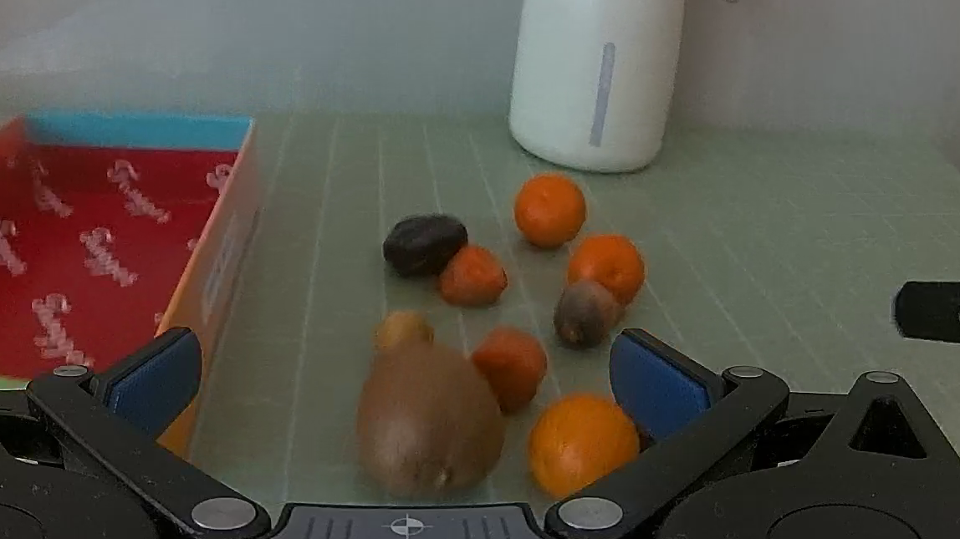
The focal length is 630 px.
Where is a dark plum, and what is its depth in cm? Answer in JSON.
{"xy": [423, 243], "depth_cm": 31.9}
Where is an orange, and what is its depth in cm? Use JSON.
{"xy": [580, 444], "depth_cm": 19.1}
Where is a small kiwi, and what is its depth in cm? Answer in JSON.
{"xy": [586, 312], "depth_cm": 27.3}
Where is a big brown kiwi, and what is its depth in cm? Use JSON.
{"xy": [430, 429], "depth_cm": 18.7}
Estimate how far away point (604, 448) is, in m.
0.190
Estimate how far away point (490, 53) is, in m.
0.561
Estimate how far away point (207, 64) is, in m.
0.557
